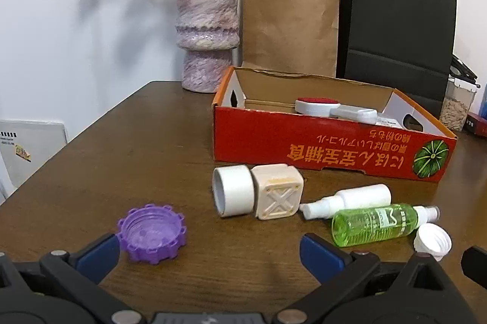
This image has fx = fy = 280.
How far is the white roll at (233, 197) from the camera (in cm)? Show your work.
Physical size ≈ 4.3 cm
Edge pixels: (230, 166), (236, 215)
Size in pixels = √((236 − 230)² + (215 − 166)²) = 49 px
Depth = focal length × physical size / size in pixels = 280 × 4.3 / 49 = 24.6 cm
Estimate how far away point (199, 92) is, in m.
0.582
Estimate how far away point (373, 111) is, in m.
0.273
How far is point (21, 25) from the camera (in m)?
0.683
